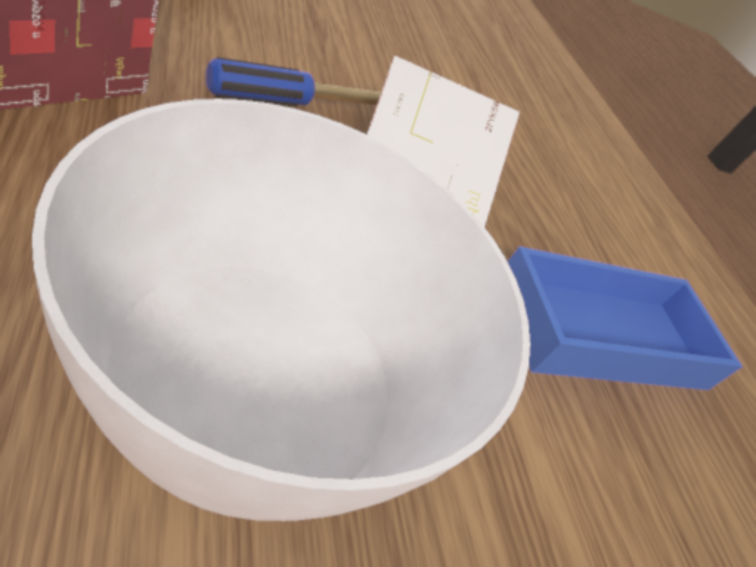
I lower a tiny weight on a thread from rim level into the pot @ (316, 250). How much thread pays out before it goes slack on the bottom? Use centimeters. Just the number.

7.7

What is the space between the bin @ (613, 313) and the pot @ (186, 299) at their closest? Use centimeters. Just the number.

8.3

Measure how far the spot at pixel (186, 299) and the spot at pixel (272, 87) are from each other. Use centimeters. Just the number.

18.6

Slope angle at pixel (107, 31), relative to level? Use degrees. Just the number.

90

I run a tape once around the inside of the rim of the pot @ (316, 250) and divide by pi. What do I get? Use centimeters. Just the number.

16.1

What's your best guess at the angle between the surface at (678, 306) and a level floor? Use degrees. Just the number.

90

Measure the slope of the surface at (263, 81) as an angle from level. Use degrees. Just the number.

53

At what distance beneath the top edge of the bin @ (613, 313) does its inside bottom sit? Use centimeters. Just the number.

2.3

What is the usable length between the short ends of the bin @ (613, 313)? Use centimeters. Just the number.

13.3

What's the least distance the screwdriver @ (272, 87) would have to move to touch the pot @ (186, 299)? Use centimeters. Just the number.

13.4

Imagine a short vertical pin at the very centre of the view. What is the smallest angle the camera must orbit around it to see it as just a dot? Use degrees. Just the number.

48

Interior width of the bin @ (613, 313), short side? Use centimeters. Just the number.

6.2

